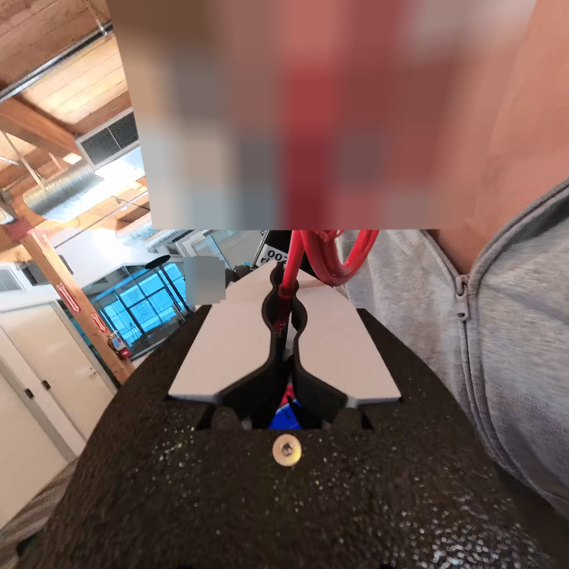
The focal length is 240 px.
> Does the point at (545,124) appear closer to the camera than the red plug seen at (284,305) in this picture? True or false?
false
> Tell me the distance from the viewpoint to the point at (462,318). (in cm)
~18.0 cm
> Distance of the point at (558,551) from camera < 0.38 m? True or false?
true
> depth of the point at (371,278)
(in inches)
~12.2 in
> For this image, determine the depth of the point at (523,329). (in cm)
~14.5 cm
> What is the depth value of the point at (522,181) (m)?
~0.154 m
